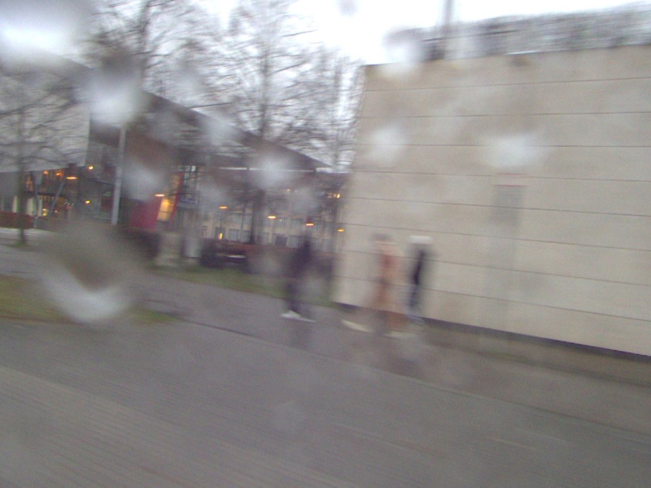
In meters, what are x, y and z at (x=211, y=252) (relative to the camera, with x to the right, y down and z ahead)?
(-4.35, 0.32, 20.82)

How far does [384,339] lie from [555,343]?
3.76m

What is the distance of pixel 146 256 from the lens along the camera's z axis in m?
19.1

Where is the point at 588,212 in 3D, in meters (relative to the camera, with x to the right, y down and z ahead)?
(4.90, -0.55, 10.74)

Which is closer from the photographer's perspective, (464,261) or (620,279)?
(620,279)

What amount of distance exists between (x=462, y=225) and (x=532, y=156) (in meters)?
1.85

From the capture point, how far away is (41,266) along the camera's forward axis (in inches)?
560

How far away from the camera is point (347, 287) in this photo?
12966 mm

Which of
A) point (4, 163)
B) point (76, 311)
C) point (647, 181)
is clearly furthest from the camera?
point (4, 163)

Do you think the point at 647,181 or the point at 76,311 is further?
the point at 647,181

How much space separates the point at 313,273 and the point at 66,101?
999 cm

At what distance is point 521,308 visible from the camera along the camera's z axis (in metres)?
11.2

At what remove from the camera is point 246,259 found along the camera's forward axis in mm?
22211

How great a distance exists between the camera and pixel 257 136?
76.8ft

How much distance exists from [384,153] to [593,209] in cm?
438

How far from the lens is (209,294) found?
41.7ft

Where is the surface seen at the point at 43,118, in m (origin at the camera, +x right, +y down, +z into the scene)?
(-9.91, -4.25, 18.90)

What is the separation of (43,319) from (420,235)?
7.83 metres

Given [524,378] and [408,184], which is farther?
[408,184]

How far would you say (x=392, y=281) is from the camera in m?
9.45

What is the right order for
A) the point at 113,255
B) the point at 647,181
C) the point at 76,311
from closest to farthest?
the point at 76,311 < the point at 647,181 < the point at 113,255

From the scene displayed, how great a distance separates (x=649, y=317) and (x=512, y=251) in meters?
2.56

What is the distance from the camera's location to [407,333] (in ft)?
31.4
